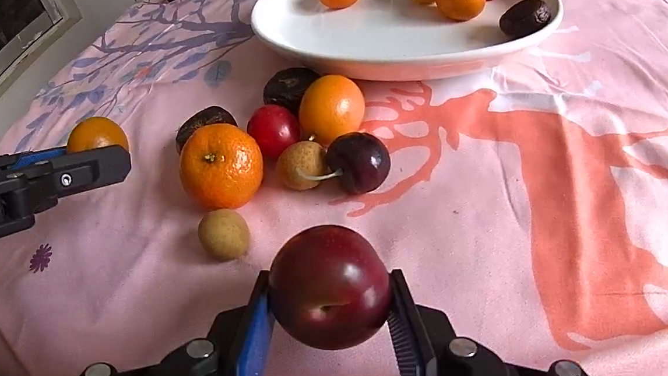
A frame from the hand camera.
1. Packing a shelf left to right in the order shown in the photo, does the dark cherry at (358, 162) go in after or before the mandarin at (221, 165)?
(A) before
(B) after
B
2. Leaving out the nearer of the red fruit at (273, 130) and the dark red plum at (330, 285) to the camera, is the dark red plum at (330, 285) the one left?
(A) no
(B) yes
A
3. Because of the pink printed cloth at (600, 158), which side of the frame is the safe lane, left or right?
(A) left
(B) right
A
